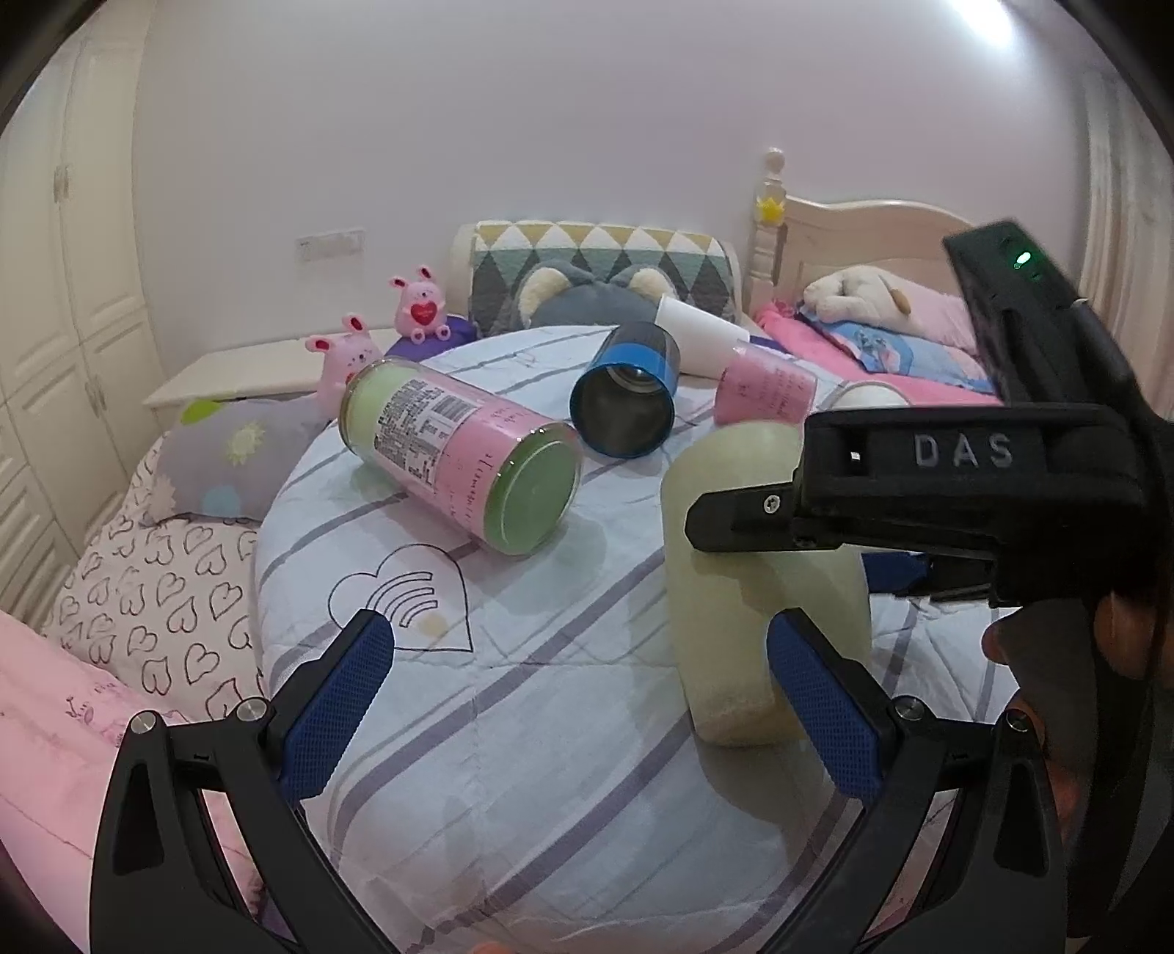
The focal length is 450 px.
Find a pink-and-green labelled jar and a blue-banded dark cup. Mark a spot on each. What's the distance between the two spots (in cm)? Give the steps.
Pink-and-green labelled jar: at (463, 456), depth ≈ 18.4 cm
Blue-banded dark cup: at (624, 401), depth ≈ 27.4 cm
Offset across the image ≈ 8.6 cm
Depth offset = 27.4 − 18.4 = 9.0 cm
Total distance = √(offset across the image² + depth offset²) = √(8.6² + 9.0²) = 12.4 cm
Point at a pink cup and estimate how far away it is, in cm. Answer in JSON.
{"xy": [764, 386], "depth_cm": 29.1}
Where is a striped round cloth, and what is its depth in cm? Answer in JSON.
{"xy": [514, 734], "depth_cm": 13.8}
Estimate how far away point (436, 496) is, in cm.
19.5
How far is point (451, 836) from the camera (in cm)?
10.5
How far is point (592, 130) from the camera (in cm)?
92.9
